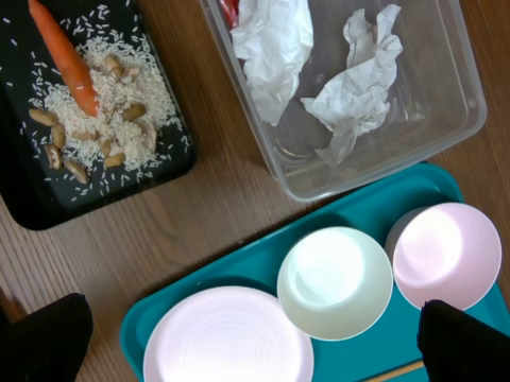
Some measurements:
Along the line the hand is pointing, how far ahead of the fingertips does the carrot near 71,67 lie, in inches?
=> 10.6
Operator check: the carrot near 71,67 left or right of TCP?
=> left
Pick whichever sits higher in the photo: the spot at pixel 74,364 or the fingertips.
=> the fingertips
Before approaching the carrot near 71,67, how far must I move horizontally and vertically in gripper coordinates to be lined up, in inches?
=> 6.8 left and 1.4 up
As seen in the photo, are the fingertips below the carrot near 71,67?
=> yes
